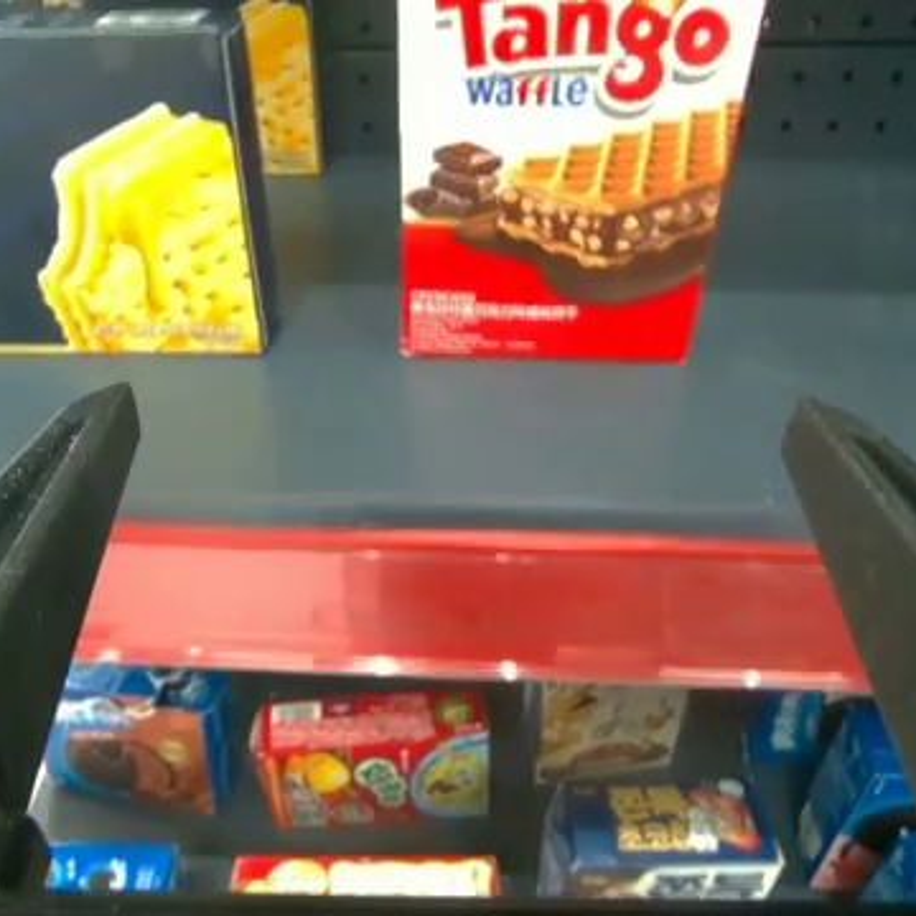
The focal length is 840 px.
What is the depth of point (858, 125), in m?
0.44
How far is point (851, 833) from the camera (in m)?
0.50
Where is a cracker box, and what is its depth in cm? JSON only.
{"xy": [375, 759], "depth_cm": 55.3}
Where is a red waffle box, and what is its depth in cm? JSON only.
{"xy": [573, 97], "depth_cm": 22.9}
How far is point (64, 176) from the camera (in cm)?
25.6
